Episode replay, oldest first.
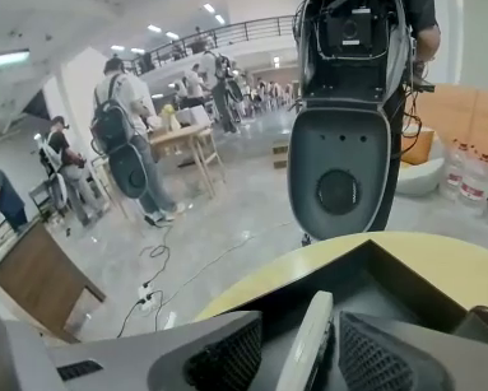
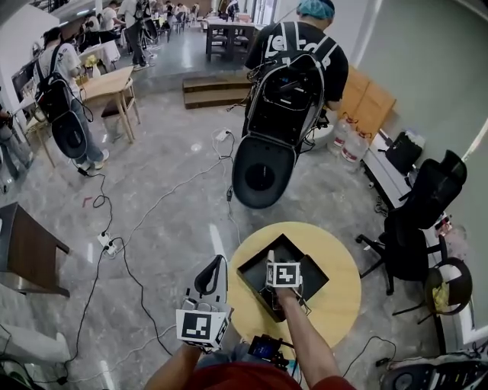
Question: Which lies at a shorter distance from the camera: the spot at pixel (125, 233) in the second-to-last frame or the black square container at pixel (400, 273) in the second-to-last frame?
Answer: The black square container at pixel (400, 273) in the second-to-last frame.

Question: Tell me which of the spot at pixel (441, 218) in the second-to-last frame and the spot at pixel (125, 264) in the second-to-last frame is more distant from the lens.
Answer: The spot at pixel (125, 264) in the second-to-last frame.

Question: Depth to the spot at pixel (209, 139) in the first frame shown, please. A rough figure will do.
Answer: 8 feet.

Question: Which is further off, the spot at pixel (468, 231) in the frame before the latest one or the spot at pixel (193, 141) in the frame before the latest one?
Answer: The spot at pixel (193, 141) in the frame before the latest one.

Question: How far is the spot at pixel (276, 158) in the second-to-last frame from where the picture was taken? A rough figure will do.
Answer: 10 feet.

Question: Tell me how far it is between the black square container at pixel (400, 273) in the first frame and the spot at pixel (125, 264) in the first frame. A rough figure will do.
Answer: 7 feet.

